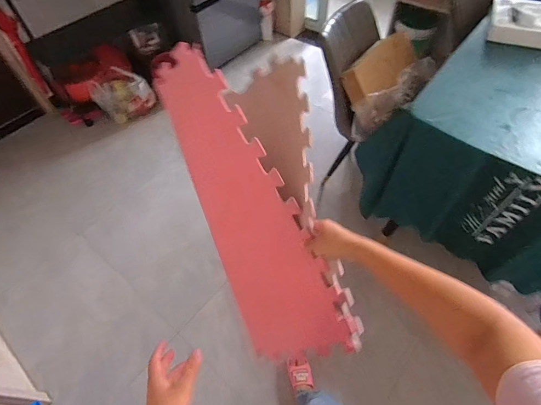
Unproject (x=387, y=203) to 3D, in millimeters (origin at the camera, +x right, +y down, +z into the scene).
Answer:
(507, 7, 1395)

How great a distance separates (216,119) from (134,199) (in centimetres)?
167.4

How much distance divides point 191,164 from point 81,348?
1.288 m

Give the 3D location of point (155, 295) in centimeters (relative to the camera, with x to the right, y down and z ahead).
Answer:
(-56.5, 45.9, 157.5)

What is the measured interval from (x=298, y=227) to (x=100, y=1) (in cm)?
241.0

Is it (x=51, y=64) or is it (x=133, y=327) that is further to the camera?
(x=51, y=64)

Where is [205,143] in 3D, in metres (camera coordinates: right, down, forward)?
(-0.119, -0.108, 0.588)

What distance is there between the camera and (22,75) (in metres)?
2.147

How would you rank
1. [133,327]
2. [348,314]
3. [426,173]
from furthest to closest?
[133,327], [426,173], [348,314]

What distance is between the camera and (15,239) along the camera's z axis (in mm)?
1840

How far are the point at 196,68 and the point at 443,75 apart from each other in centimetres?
100.6

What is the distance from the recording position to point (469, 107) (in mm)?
1051

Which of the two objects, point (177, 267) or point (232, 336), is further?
point (177, 267)

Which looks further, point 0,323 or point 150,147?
point 150,147

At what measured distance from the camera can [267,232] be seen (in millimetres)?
610

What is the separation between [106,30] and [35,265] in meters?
1.625

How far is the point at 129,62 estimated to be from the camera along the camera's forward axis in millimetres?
2406

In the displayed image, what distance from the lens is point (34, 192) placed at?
204.8 centimetres

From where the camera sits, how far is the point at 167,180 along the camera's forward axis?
2034 millimetres

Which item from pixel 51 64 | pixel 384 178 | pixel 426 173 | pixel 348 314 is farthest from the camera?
pixel 51 64

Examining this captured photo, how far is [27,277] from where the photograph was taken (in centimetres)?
167.9

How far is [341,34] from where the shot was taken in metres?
1.238

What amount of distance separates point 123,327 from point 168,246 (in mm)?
437
